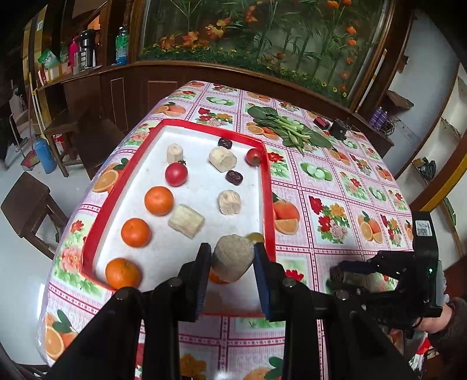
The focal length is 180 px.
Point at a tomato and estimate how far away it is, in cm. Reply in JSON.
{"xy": [175, 172], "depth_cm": 23.0}
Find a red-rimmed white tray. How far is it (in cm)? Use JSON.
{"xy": [159, 260], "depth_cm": 18.0}
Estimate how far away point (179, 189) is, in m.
0.245
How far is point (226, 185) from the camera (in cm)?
27.1
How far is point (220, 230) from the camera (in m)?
0.223
